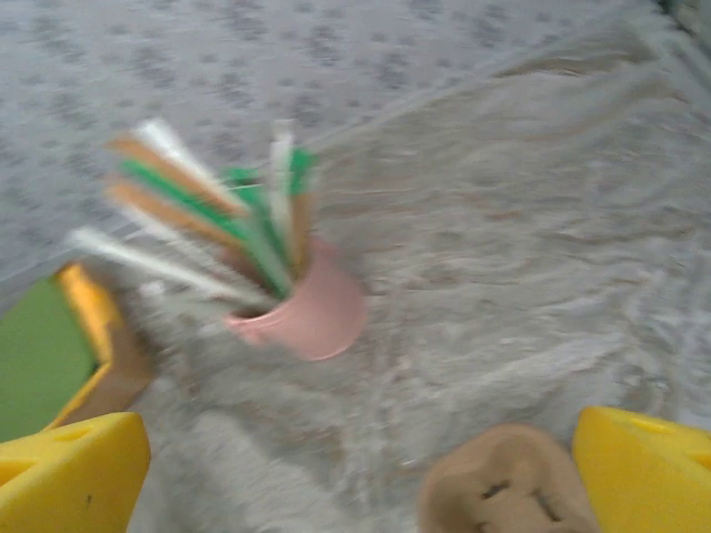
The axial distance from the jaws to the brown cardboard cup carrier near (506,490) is 13.3 cm.
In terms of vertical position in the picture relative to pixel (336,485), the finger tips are further up.
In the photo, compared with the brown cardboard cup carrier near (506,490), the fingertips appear higher.
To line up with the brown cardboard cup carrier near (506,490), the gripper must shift right.
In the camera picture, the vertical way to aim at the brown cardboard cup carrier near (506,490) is down.
